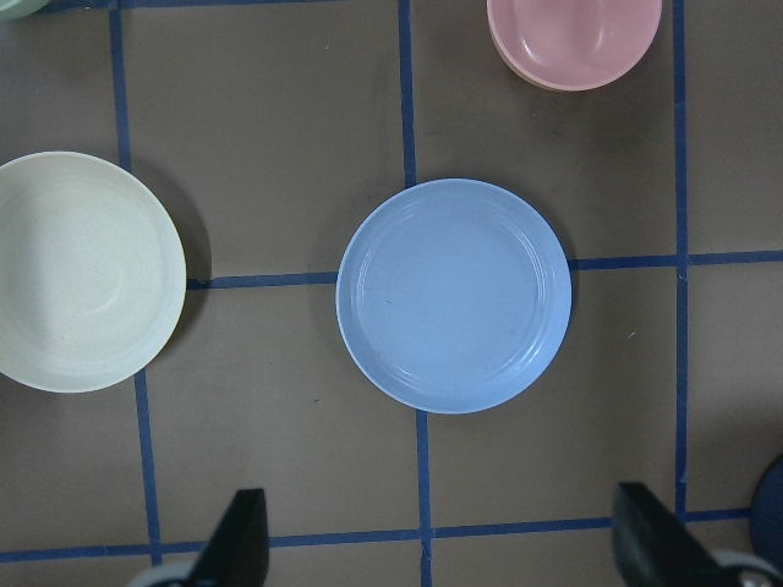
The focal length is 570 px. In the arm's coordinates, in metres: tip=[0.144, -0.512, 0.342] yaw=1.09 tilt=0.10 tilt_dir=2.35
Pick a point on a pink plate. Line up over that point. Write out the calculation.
Pink plate: pixel (558, 43)
Where the gripper would land: (398, 351)
Offset right in the image: about 0.143 m
Offset up in the image: about 0.261 m
Image right, in the arm's axes = (cos(yaw), sin(yaw)) = (cos(1.09), sin(1.09)) = (0.462, 0.887)
Image up, in the arm's axes = (-sin(yaw), cos(yaw)) = (-0.887, 0.462)
Move = offset right * image right + offset up * image up = 0.143 * (0.462, 0.887) + 0.261 * (-0.887, 0.462) = (-0.165, 0.247) m
Goal = tip + move = (0.144, -0.512) + (-0.165, 0.247) = (-0.021, -0.265) m
Length of the move = sqrt((-0.165)^2 + 0.247^2) = 0.297 m
Lined up before the move (within 0.02 m)? 0.297 >= 0.02, so no
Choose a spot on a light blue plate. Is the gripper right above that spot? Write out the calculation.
Light blue plate: pixel (455, 280)
Where the gripper would land: (398, 351)
Offset right in the image: about 0.052 m
Offset up in the image: about 0.061 m
Image right, in the arm's axes = (cos(yaw), sin(yaw)) = (cos(1.09), sin(1.09)) = (0.462, 0.887)
Image up, in the arm's axes = (-sin(yaw), cos(yaw)) = (-0.887, 0.462)
Move = offset right * image right + offset up * image up = 0.052 * (0.462, 0.887) + 0.061 * (-0.887, 0.462) = (-0.030, 0.074) m
Goal = tip + move = (0.144, -0.512) + (-0.030, 0.074) = (0.114, -0.438) m
Length of the move = sqrt((-0.030)^2 + 0.074^2) = 0.080 m
Lined up (within 0.02 m)? 0.080 >= 0.02, so no
